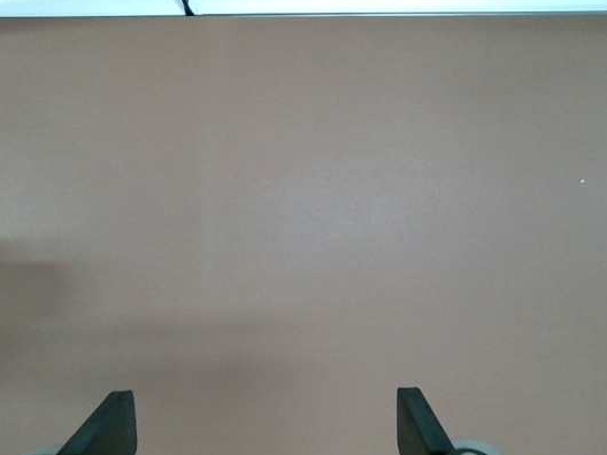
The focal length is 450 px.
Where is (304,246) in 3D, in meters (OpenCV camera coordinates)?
(0.001, 0.028, 0.664)

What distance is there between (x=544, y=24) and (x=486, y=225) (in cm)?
32.7

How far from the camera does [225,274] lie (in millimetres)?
658

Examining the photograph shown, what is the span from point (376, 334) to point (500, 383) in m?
0.200

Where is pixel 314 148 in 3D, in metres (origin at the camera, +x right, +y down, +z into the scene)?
(0.016, -0.118, 0.672)

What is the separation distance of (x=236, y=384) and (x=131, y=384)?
155 millimetres

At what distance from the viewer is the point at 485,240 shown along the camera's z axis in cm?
67.2

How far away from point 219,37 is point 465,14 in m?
0.381

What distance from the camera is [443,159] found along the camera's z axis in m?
0.677

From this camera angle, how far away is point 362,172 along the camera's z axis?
2.206 feet

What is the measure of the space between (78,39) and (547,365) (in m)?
0.864

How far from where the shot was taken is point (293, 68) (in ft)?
2.225

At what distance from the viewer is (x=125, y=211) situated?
2.161 ft

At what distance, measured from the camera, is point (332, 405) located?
0.653m

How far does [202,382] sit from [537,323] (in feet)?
1.665

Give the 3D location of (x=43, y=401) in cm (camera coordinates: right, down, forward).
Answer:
(-38.4, 25.7, 64.0)

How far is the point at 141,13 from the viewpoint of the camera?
68.0 centimetres

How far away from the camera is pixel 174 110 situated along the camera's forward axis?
2.194ft
